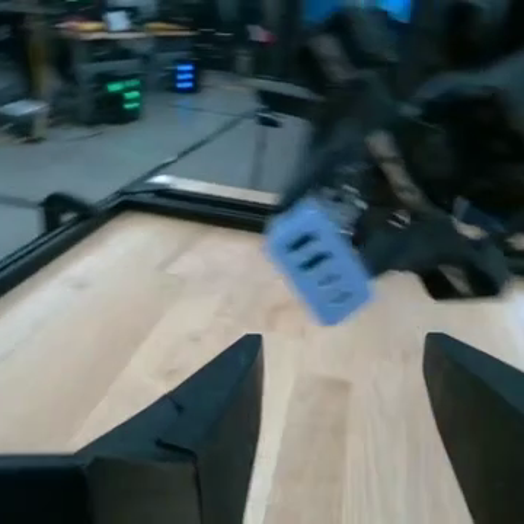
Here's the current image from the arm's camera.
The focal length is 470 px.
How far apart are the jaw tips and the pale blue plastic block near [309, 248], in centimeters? The pale blue plastic block near [309, 248] is 8.2 cm away.
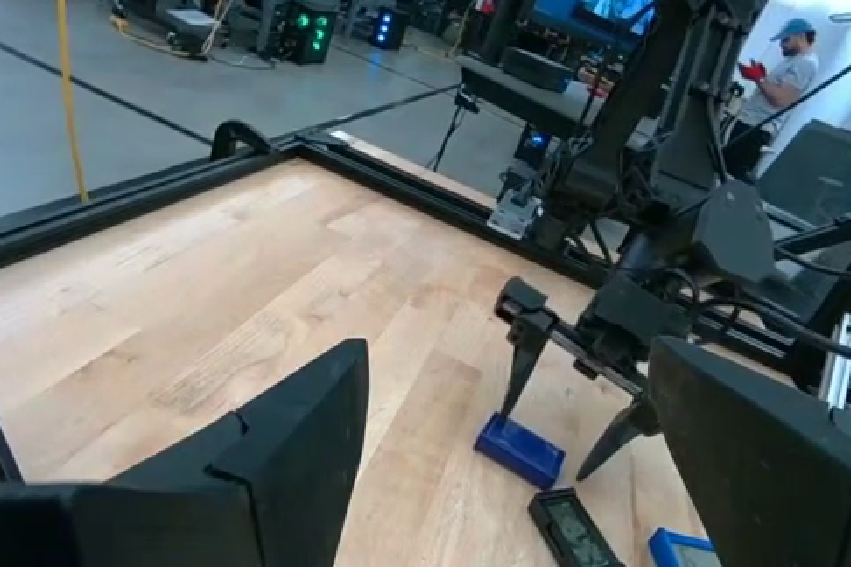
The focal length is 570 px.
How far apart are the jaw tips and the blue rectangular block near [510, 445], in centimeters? The blue rectangular block near [510, 445] is 32.0 cm away.
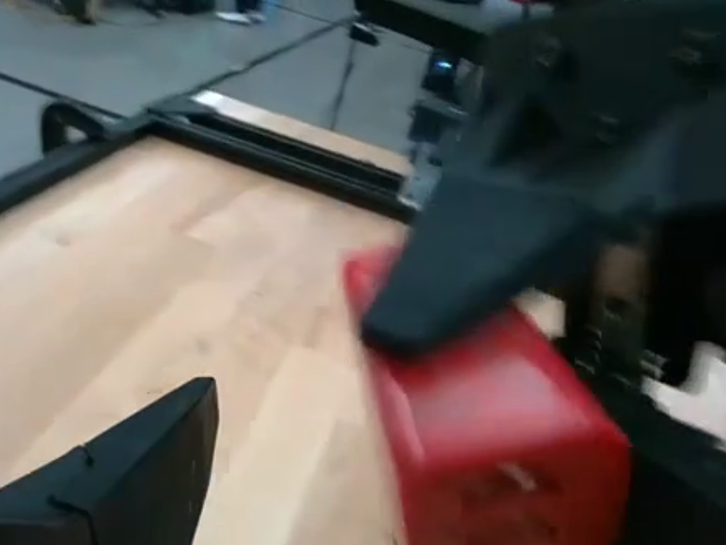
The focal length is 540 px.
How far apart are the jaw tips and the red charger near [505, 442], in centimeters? The red charger near [505, 442] is 4.9 cm away.
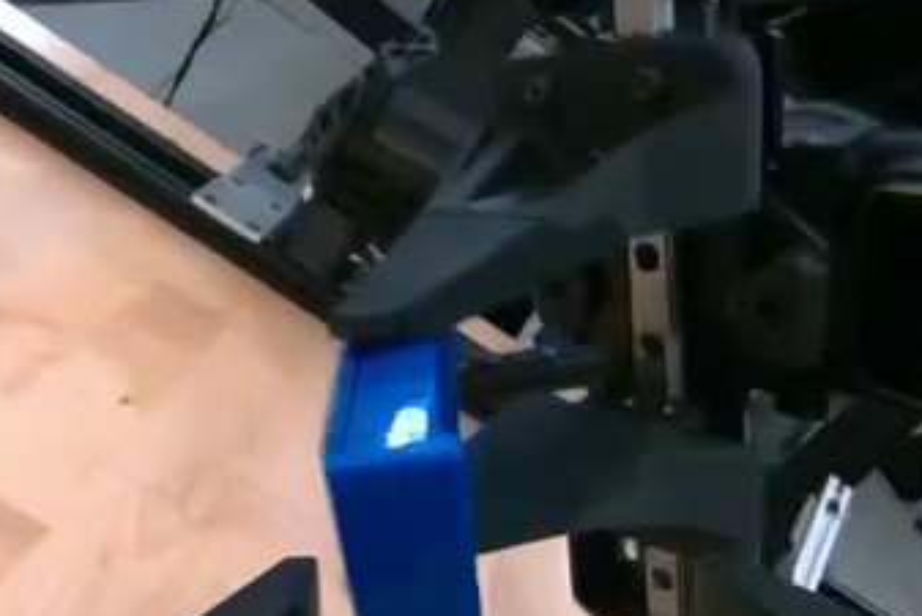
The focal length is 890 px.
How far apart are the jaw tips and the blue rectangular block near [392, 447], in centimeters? The blue rectangular block near [392, 447] is 2.3 cm away.
